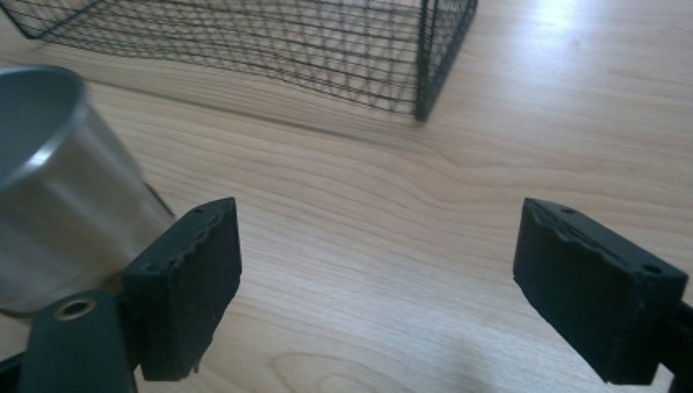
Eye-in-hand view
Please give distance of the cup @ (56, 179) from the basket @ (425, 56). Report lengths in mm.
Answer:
156 millimetres
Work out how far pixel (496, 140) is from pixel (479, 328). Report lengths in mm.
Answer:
106 millimetres
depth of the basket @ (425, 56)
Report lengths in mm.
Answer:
175 millimetres
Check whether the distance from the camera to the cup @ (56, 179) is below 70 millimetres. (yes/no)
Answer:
no
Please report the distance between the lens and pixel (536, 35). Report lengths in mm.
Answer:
253 millimetres
